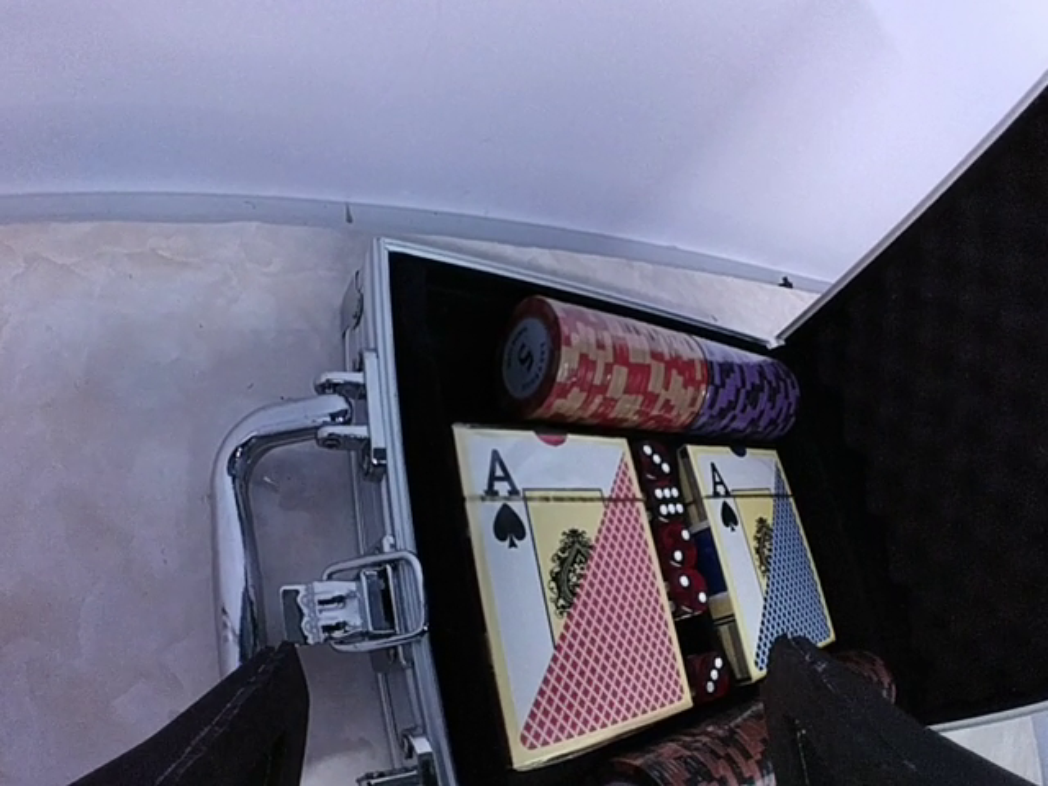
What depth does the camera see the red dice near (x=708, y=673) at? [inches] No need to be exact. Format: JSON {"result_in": 6}
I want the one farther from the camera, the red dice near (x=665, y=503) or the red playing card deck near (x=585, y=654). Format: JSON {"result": "red dice"}
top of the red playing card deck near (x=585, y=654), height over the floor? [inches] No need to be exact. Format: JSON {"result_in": 1}
